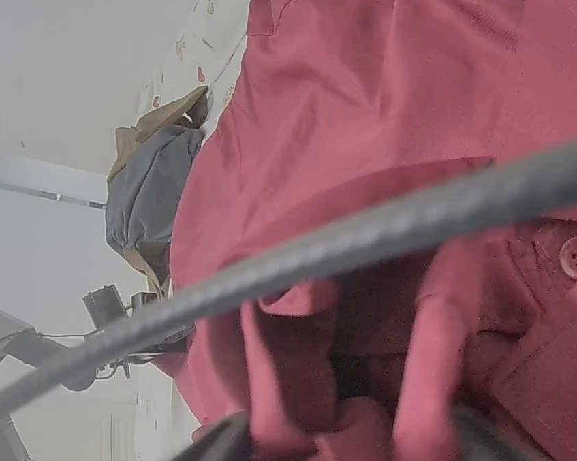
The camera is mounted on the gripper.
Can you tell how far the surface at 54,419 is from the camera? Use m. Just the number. 2.072
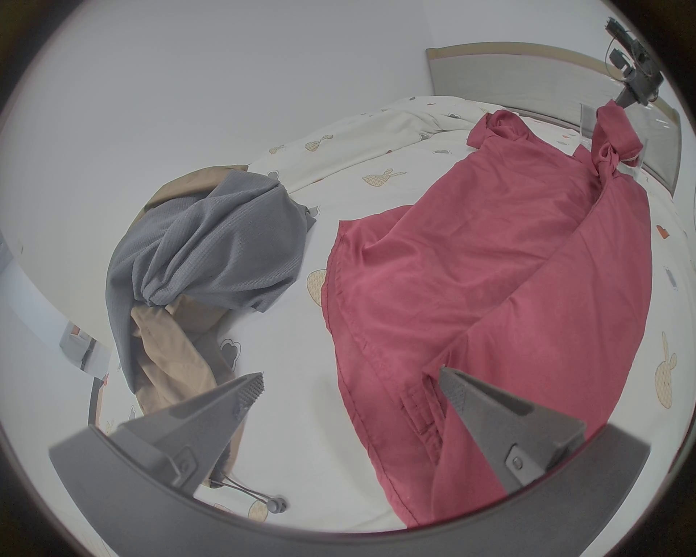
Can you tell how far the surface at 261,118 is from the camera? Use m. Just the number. 0.616
